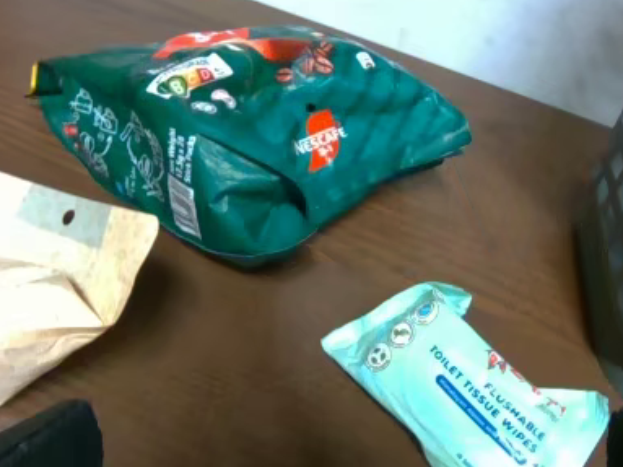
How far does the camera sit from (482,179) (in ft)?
1.42

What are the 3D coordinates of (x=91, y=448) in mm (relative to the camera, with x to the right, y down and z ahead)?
(-39, 39, 97)

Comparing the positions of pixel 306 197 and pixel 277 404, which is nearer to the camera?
pixel 277 404

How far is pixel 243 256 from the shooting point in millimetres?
273

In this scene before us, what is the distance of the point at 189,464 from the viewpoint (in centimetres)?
22.3

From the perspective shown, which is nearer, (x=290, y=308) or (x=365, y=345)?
(x=365, y=345)

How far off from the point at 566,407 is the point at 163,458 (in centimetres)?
17.2

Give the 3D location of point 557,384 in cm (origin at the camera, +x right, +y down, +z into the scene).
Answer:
(14.1, 8.7, 29.1)

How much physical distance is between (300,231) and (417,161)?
112mm

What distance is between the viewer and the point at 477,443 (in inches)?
8.50

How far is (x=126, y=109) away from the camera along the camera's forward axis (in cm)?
28.4

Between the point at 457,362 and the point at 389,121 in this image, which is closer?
the point at 457,362

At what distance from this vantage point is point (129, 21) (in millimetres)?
501

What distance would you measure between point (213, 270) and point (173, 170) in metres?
0.06

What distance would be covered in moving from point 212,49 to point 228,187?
87 millimetres

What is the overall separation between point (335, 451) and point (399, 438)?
0.107ft

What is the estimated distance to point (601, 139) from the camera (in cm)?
54.3

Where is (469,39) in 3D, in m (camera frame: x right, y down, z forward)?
(0.172, -0.210, 0.565)

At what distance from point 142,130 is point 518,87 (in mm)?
453

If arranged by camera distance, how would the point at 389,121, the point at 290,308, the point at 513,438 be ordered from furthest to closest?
the point at 389,121, the point at 290,308, the point at 513,438

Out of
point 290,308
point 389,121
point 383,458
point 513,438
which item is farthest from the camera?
point 389,121

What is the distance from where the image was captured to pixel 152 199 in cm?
30.3

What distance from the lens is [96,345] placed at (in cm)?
25.4
